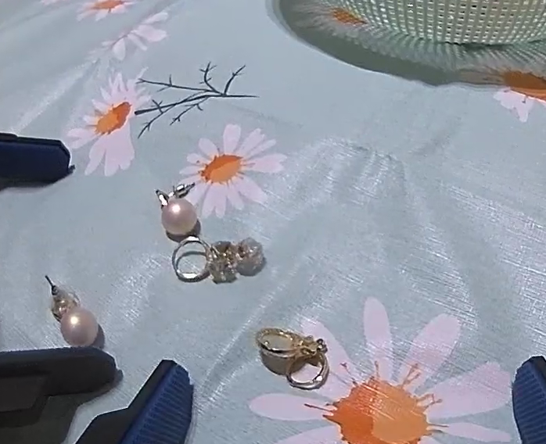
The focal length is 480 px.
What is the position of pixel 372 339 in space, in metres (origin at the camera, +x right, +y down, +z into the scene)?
(0.024, 0.029, 0.115)

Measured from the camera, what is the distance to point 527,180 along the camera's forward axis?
14.0 centimetres

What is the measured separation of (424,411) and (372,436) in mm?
13

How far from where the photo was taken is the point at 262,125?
17.9 centimetres

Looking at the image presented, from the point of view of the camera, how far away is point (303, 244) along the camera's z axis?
0.139m

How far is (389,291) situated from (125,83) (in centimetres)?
16.5

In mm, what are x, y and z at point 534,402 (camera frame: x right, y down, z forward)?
(55, 38, 86)

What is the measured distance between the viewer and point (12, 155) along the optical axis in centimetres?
17.1

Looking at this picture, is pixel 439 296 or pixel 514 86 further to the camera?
pixel 514 86

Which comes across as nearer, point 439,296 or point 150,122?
point 439,296

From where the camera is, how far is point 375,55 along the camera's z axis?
0.204 metres

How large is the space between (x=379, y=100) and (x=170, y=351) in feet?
0.396

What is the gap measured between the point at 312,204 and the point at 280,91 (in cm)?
6.5

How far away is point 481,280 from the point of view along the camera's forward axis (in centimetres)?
12.1

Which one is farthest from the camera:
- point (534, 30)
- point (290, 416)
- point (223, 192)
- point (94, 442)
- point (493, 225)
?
point (534, 30)

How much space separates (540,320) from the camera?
0.109 meters

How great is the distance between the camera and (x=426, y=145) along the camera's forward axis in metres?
0.159
